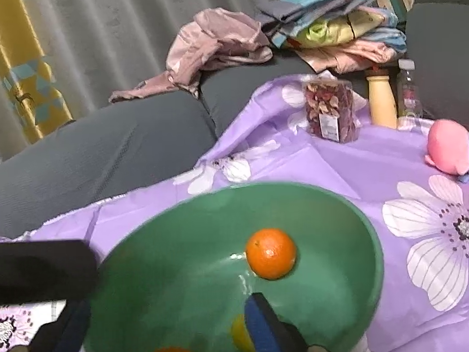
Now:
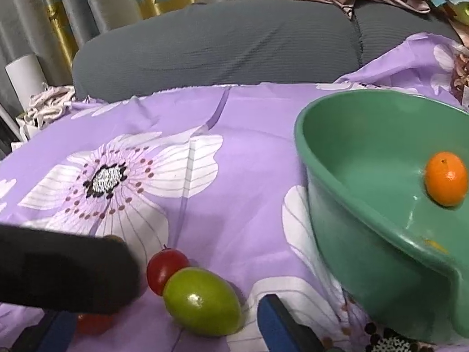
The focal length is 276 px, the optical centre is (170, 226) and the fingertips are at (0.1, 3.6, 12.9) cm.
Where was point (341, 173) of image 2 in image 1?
[175, 281]
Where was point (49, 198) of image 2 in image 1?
out of view
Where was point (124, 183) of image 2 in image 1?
[15, 334]
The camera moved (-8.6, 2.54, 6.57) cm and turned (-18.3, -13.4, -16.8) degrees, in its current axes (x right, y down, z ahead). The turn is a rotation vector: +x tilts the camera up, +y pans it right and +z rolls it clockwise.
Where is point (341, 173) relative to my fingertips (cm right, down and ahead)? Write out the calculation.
In image 1: (175, 281)
Lens distortion: too large to triangulate
Depth by eye ≈ 19.1 cm
Right of the camera ≈ 13.9 cm
Down from the camera ≈ -4.4 cm
From the fingertips = (right, down, depth) - fingertips = (13.9, -4.4, 19.1) - (0.1, 3.6, 12.9) = (13.8, -8.0, 6.2) cm
Between the fingers? no
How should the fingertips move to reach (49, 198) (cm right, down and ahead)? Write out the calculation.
In image 1: out of view, so can't triangulate
Depth by eye ≈ 29.4 cm
Right of the camera ≈ -13.9 cm
Down from the camera ≈ -3.3 cm
From the fingertips = (right, down, depth) - fingertips = (-13.9, -3.3, 29.4) - (0.1, 3.6, 12.9) = (-14.0, -6.9, 16.5) cm
Between the fingers? no
